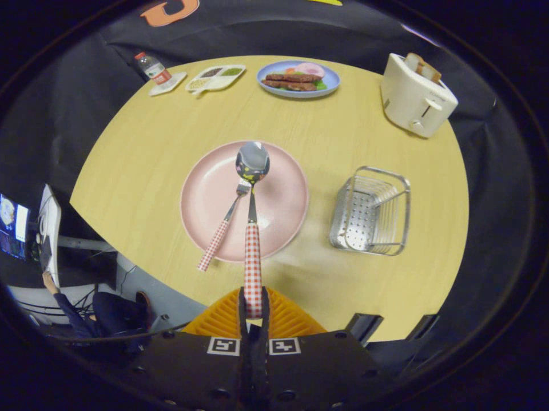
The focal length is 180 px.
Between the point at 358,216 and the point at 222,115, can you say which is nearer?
the point at 358,216

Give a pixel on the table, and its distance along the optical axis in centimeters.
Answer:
(146,148), 35.2 centimeters

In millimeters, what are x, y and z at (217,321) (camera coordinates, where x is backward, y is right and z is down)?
(-83, -32, 78)

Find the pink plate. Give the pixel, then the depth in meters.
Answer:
(210,194), 0.290 meters

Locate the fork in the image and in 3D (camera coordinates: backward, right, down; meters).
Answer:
(226, 220), at (-0.263, -0.070, 0.024)

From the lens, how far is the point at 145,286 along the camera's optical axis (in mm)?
964

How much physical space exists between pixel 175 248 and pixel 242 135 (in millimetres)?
269

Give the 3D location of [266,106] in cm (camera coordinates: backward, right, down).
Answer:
(-34.1, -1.2, -24.5)

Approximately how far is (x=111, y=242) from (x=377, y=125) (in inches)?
26.18

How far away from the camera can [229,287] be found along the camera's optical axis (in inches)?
9.97

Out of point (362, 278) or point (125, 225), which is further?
point (125, 225)

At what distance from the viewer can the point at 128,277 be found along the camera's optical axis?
0.98 meters

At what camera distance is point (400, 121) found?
277 millimetres

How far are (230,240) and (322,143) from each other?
24.3cm

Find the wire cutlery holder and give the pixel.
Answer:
[372, 212]

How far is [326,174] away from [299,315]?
24.5 cm

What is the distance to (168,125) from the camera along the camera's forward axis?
1.188 feet

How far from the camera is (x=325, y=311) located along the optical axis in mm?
227

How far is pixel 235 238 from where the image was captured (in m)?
0.27

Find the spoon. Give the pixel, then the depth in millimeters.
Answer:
(252, 228), 167 millimeters

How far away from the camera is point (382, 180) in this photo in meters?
0.27
